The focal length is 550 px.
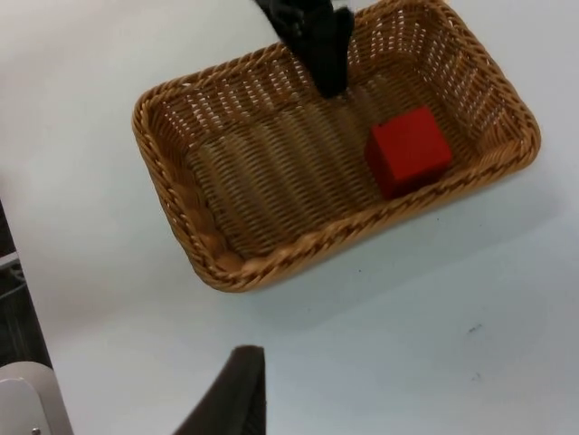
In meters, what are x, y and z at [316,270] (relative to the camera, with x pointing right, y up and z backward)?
(0.023, -0.032, -0.463)

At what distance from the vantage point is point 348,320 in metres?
0.45

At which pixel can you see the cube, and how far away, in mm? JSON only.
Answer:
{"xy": [408, 149], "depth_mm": 434}

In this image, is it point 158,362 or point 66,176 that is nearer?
point 158,362

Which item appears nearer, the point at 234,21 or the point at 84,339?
the point at 84,339

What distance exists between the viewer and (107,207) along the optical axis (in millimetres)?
490

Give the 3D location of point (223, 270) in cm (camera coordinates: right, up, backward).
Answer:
(-4.8, -2.8, -40.8)

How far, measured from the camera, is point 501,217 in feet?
1.57

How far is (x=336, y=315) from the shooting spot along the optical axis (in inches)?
17.61

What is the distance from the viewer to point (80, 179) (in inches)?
19.77

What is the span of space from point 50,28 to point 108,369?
362mm

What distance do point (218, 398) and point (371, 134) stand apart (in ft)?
1.24

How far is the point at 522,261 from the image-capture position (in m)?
0.46

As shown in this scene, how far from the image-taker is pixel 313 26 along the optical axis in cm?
40.7

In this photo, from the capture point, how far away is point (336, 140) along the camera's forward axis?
0.50 meters

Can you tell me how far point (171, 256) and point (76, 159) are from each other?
0.443ft

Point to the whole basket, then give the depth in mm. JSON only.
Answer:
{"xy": [225, 181], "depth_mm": 484}

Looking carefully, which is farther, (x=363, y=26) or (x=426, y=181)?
(x=363, y=26)

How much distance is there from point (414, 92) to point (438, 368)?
0.832 ft
